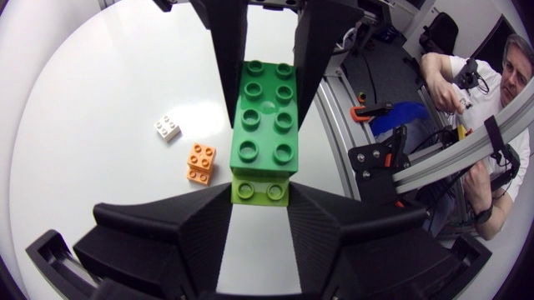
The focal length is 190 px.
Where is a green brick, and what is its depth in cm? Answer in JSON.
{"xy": [264, 157], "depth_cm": 8.9}
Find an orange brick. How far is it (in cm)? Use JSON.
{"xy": [201, 157], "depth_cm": 24.1}
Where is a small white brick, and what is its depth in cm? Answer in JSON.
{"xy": [168, 128], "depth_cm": 27.0}
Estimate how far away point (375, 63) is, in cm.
165.3
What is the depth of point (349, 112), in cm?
31.6
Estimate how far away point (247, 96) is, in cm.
9.3
